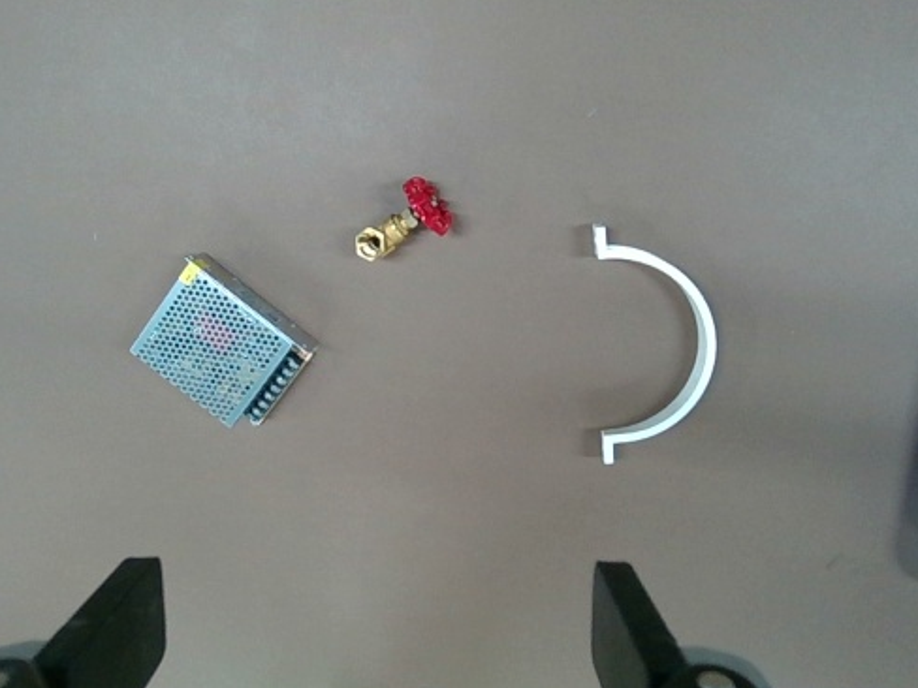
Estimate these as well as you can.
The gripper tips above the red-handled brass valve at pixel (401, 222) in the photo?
no
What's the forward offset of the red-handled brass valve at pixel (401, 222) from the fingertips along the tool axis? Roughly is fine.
~43 cm
